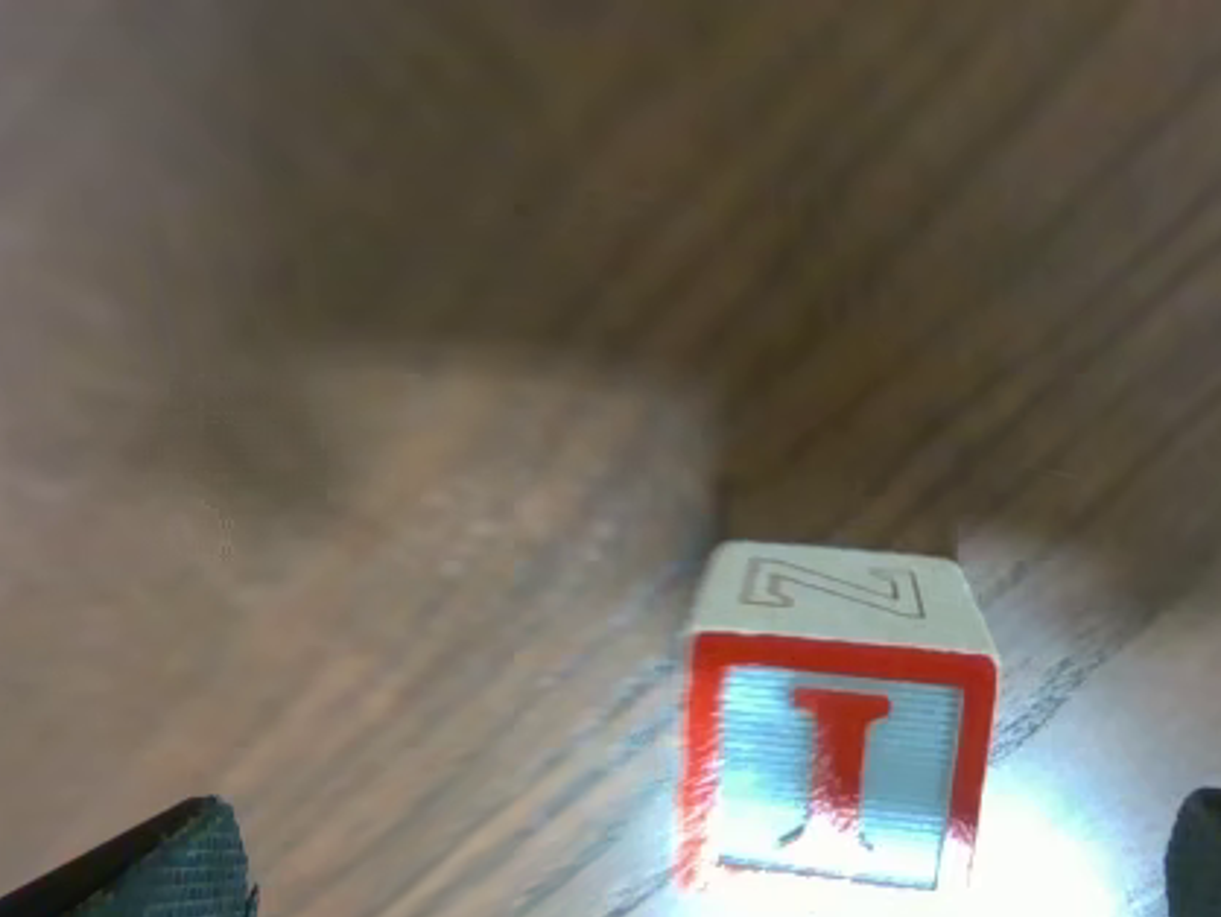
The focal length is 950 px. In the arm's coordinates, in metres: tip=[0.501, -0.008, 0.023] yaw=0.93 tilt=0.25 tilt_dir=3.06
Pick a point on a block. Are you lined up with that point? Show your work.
Block: at (839, 643)
Spot straight below the gripper: (691, 863)
Offset right in the image ≈ 0.014 m
Offset up in the image ≈ 0.025 m
Image right, in the arm's axes = (cos(yaw), sin(yaw)) = (cos(0.93), sin(0.93)) = (0.598, 0.802)
Image up, in the arm's axes = (-sin(yaw), cos(yaw)) = (-0.802, 0.598)
Move = offset right × image right + offset up × image up = 0.014 × (0.598, 0.802) + 0.025 × (-0.802, 0.598) = (-0.012, 0.026) m
Goal = tip + move = (0.501, -0.008) + (-0.012, 0.026) = (0.489, 0.018) m
Distance to move = √((-0.012)² + 0.026²) = 0.029 m
Lined up (within 0.02 m)? 0.029 ≥ 0.02, so no
